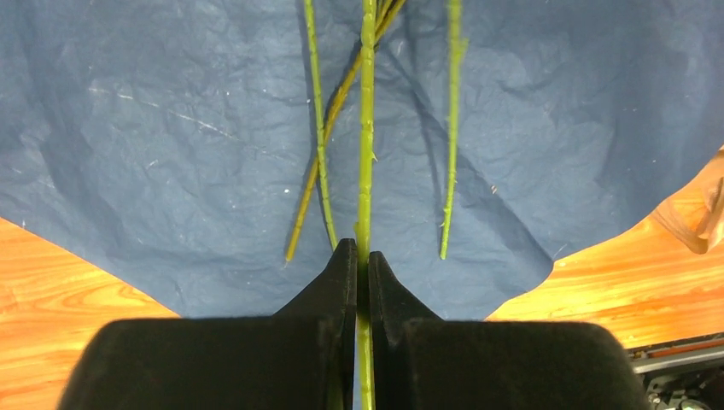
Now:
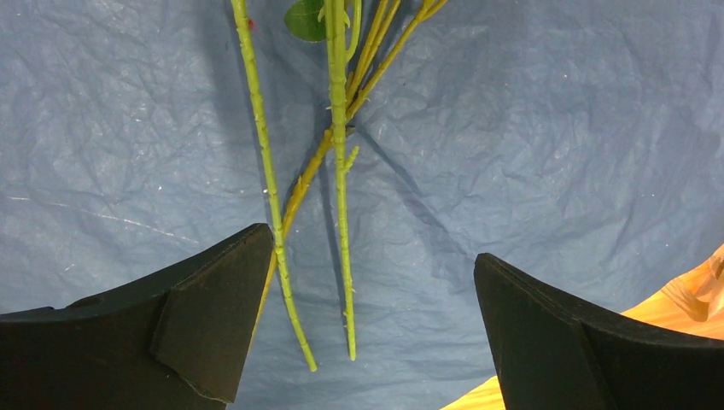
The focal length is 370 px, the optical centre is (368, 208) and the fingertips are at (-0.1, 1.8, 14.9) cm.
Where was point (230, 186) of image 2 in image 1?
[280, 95]
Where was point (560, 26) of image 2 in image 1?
out of view
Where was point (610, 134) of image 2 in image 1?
[589, 51]
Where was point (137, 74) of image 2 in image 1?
out of view
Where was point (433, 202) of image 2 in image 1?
[444, 116]
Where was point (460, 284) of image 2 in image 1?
[471, 198]
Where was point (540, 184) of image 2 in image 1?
[534, 98]
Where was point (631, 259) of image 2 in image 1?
[623, 175]
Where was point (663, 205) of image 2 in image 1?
[645, 121]
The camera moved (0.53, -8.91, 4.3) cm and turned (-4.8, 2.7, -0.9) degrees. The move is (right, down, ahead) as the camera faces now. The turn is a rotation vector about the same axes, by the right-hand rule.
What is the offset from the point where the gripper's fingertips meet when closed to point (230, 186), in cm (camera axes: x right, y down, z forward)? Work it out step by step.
In image 1: (280, 95)
Lens distortion: small
Corrected for the turn = (280, 95) rotated by (4.8, -2.7, 0.9) degrees = (260, 57)
Disparity in y = 57 - 186 = -129 px
Pixels from centre = 57 - 208 = -151 px
Depth = (focal length * move down - pixels from centre * move ahead) / disparity = (370 * (-8.91) - (-151) * 4.3) / (-129) = (-3296.7 - (-649.3)) / (-129) = -2647.4 / (-129) = 20.5 cm
Right of the camera = (x - centre x) * depth / focal length = (230 - 368) * 20.5 / 370 = -7.6 cm
Down from the camera = (y - centre y) * depth / focal length = (186 - 208) * 20.5 / 370 = -1.2 cm
Offset = (right, down, depth) - fingertips = (-7.6, -1.2, 20.5) - (-0.1, 1.8, 14.9) = (-7.5, -3.0, 5.6) cm
If I closed now, would that point be between the fingertips? no
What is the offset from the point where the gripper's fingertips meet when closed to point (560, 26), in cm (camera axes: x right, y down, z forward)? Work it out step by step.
In image 1: out of view, so can't triangulate
Depth ≈ 18.9 cm
Right of the camera ≈ 10.0 cm
Down from the camera ≈ -9.5 cm
Offset = (right, down, depth) - fingertips = (10.0, -9.5, 18.9) - (-0.1, 1.8, 14.9) = (10.1, -11.3, 4.0) cm
If I closed now, would that point be between the fingertips? no
